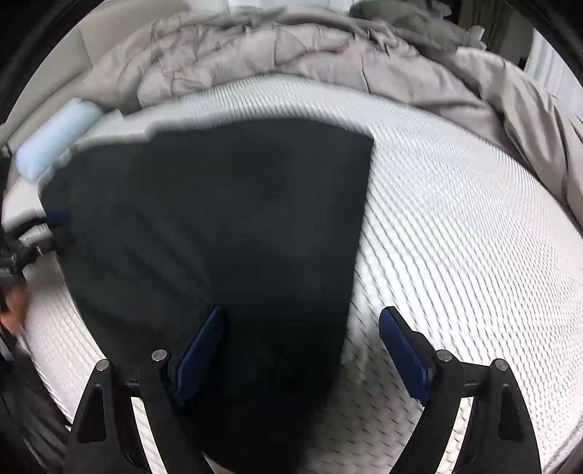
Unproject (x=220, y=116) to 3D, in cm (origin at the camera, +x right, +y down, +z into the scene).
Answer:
(-13.7, -23.2, 32.8)

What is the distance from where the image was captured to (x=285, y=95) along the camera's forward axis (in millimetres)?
366

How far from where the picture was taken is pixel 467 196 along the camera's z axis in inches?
7.84

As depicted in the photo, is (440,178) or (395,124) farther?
(395,124)

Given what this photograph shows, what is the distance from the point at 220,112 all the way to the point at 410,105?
0.363 meters

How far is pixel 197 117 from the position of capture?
1.109ft

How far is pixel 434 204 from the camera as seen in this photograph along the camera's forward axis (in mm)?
190

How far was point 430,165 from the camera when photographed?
229mm

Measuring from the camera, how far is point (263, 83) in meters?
0.421

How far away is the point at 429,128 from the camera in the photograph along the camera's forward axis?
29.9cm

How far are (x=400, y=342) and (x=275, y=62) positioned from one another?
1.943ft

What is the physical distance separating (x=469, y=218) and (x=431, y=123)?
254mm

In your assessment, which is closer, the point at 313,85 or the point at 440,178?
the point at 440,178

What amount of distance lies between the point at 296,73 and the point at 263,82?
0.079 m

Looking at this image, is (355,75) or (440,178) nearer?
(440,178)

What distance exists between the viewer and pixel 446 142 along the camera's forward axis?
0.272 meters

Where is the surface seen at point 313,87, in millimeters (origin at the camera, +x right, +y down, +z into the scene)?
(31, -348, 395)
